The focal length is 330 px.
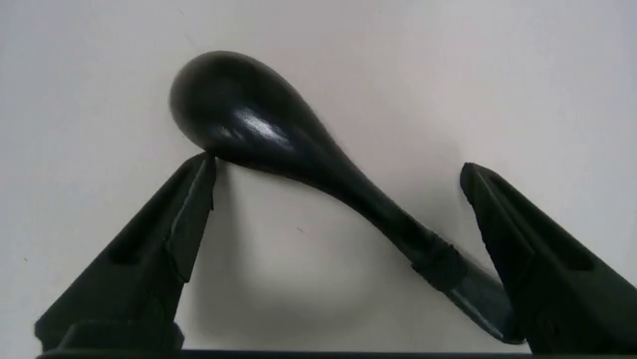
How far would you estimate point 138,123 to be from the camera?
10.8cm

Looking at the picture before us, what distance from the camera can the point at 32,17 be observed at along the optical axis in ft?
0.348

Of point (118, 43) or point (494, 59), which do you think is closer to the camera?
point (118, 43)

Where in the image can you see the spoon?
(269,130)

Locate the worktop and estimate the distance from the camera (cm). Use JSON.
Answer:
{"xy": [498, 60], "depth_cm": 13.7}

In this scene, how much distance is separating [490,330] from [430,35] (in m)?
0.113

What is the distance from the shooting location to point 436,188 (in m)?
0.122

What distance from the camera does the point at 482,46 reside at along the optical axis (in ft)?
0.446

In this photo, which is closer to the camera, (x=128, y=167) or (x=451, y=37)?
(x=128, y=167)

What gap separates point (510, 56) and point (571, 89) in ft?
0.106

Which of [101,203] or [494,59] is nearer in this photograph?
[101,203]

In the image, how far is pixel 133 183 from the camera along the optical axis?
10.6cm

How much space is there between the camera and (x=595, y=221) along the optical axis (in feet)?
0.438

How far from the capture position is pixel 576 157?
13.7cm

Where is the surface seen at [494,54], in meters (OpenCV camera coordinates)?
(0.075, -0.052, 0.137)

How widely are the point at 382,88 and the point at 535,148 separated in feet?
0.228

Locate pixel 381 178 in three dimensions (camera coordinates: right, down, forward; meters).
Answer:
(0.024, 0.000, 0.119)

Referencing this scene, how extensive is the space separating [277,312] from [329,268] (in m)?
0.022

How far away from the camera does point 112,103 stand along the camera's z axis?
10.7 centimetres
